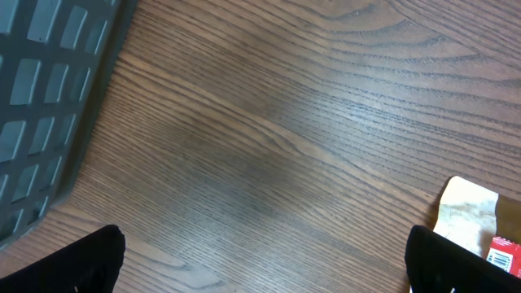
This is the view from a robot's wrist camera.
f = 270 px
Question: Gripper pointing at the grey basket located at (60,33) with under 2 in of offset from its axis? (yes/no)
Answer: no

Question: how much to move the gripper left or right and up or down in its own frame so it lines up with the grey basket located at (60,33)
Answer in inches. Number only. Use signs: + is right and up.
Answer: [-4.6, 2.5]

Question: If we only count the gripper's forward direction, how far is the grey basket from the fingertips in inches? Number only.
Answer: 3.7

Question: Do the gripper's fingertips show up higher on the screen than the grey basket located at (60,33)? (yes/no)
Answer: no

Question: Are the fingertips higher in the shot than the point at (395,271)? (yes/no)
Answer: yes

